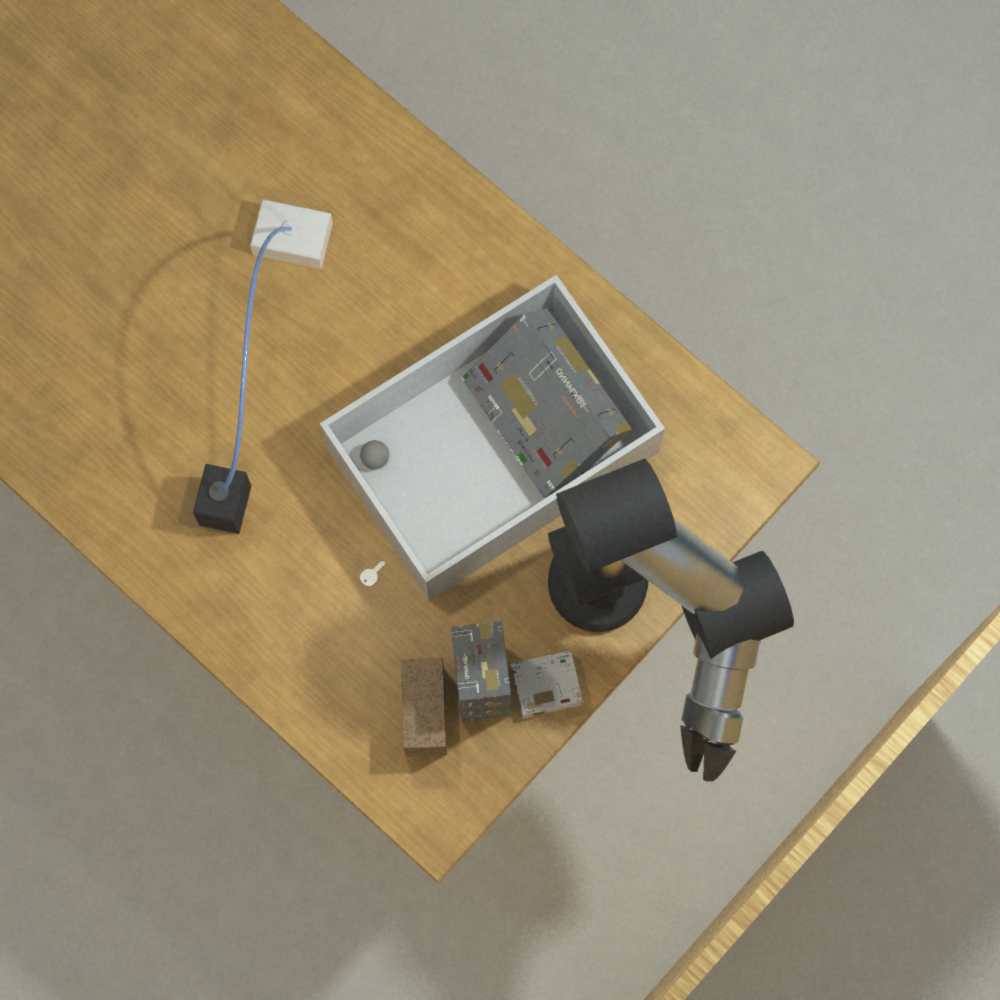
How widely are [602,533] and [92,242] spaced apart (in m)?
1.00

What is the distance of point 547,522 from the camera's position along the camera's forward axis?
331.1cm

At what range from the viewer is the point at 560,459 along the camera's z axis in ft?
10.70

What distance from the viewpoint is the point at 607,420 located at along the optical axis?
3.22 m

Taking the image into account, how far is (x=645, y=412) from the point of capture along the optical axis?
3.24m

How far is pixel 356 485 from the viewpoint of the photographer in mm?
3272

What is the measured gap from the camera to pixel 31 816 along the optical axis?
3.95 m

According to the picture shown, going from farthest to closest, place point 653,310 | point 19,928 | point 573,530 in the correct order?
point 653,310
point 19,928
point 573,530

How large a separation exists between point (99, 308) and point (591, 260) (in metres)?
1.08

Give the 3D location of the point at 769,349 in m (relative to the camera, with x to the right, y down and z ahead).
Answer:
(0.461, -0.258, 4.150)

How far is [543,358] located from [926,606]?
43.08 inches

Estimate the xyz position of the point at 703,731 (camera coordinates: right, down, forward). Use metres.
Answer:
(0.252, 0.287, 3.006)

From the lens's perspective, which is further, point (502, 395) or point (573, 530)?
point (502, 395)

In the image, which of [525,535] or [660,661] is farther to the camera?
[660,661]

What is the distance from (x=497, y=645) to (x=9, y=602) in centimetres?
123.7

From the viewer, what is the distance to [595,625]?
325.3 centimetres

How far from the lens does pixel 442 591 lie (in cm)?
329.4

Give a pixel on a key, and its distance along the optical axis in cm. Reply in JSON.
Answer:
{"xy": [371, 575], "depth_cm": 330.2}
